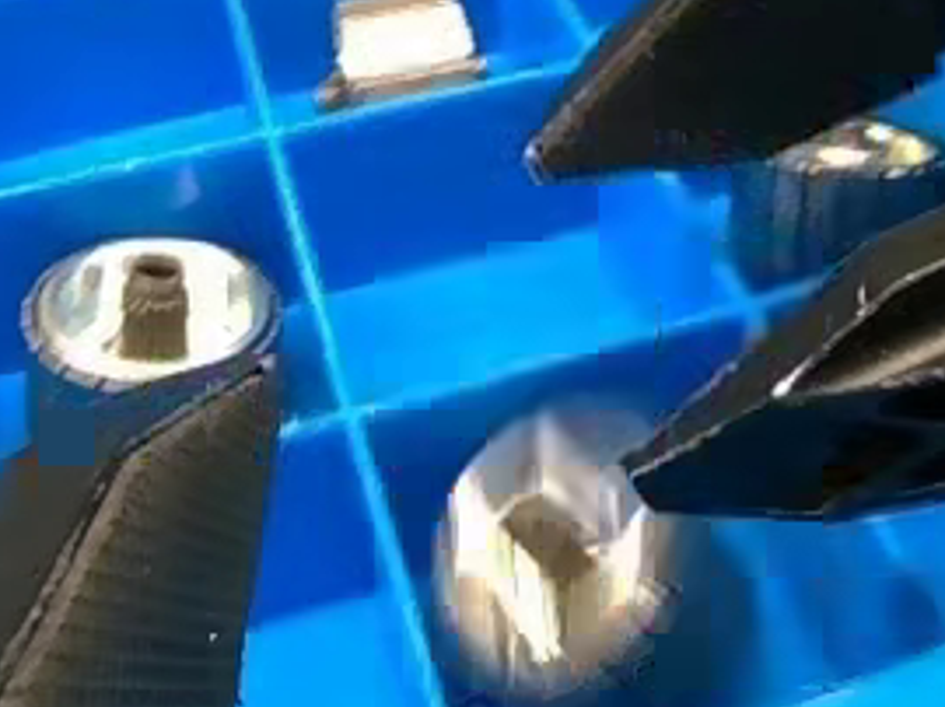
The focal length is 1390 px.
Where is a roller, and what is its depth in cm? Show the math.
Position in the image: (551, 582)
Opposite edges: (508, 423), (596, 689)
Size in the image = √((596 - 508)² + (689 - 423)²) = 280 px
True size ≈ 3.4 cm
Distance = focal length · true size / size in the image = 1390 · 3.4 / 280 = 16.9 cm
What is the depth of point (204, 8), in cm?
24.9
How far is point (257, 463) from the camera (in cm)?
9.8
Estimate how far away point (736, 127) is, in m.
0.175
